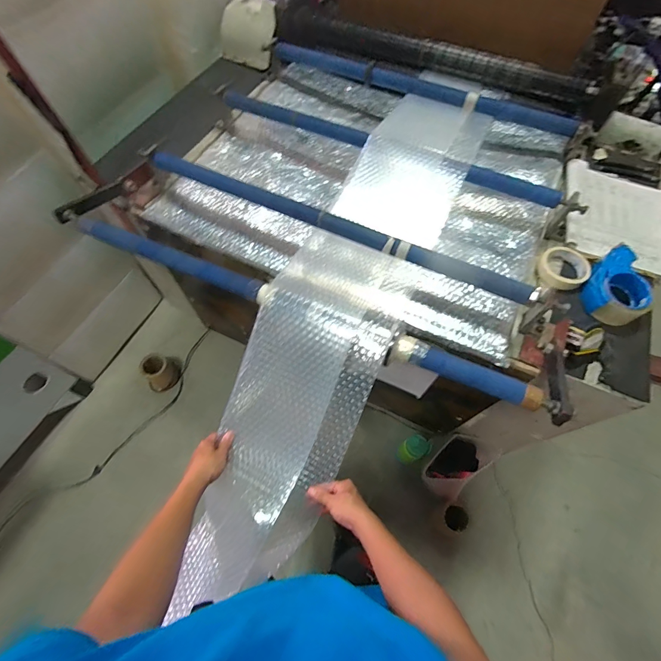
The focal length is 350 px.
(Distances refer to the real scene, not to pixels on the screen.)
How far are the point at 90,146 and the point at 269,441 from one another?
1083 mm

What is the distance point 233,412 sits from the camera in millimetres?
639

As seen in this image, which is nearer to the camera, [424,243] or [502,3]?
[424,243]

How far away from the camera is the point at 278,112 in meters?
0.854

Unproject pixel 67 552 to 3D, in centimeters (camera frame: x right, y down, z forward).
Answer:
(-87.6, 73.9, 117.1)

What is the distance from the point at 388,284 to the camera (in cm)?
68.0

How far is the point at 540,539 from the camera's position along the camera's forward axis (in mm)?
1152

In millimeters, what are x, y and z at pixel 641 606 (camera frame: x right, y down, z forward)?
(904, 803, 1023)

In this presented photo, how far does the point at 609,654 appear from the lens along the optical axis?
3.240ft

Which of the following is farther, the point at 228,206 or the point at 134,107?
the point at 134,107

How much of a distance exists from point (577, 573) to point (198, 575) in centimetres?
111.8

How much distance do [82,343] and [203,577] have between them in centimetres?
104.0

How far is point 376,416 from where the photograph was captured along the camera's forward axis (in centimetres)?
132.2

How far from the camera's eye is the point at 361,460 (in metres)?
1.317

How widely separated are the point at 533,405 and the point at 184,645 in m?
0.491

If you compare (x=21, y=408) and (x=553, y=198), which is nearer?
(x=553, y=198)

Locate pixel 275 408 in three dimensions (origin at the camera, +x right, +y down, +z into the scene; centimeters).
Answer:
(-9.8, 13.8, 62.2)

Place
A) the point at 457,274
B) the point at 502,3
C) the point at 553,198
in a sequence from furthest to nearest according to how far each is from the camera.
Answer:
the point at 502,3, the point at 553,198, the point at 457,274

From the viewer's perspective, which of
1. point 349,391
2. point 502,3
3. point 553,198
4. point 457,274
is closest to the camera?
point 349,391

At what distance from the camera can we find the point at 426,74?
0.962m

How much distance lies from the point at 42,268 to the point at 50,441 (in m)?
0.646

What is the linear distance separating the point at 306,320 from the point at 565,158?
0.813 m

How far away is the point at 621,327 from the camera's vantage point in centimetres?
70.3
